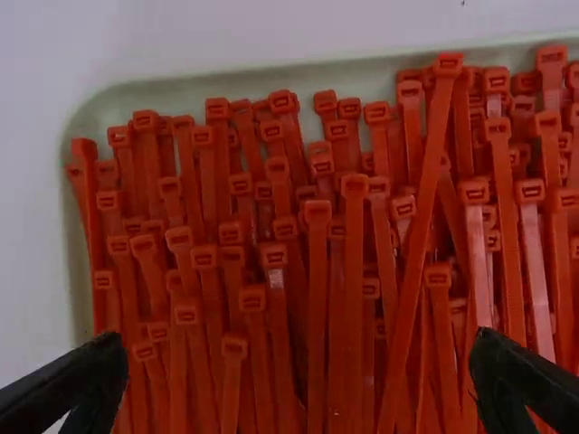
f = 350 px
Could you tell me how far apart the spot at (212, 71) and the spot at (60, 155) really are (mm)? Return JSON.
Answer: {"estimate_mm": 71}
How far into the scene is the spot at (226, 363), counting from the camera (mm)? Return JSON.
Answer: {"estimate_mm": 130}
Locate the tray and estimate the distance from the camera (mm). Return JSON.
Answer: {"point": [100, 100], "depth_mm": 144}
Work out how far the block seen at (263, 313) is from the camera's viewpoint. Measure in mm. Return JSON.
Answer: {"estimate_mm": null}
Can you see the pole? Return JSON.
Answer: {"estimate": false}
